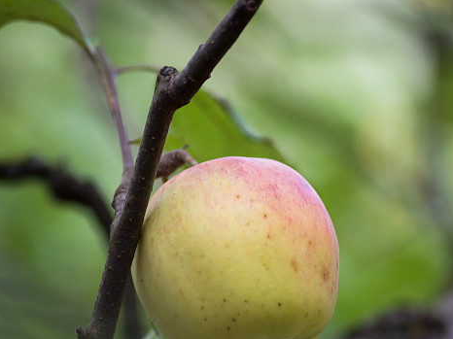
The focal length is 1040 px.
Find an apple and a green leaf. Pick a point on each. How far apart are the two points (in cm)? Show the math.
Apple: at (237, 268), depth ≈ 29.9 cm
Green leaf: at (217, 131), depth ≈ 36.5 cm
Gap across the image ≈ 4.7 cm
Depth gap = 36.5 - 29.9 = 6.6 cm
Total distance = √(gap across the image² + depth gap²) = √(4.7² + 6.6²) = 8.1 cm
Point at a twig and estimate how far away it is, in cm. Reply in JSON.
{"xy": [1, 167], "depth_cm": 46.1}
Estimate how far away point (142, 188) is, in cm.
28.4
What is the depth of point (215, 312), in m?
0.301
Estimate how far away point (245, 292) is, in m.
0.299
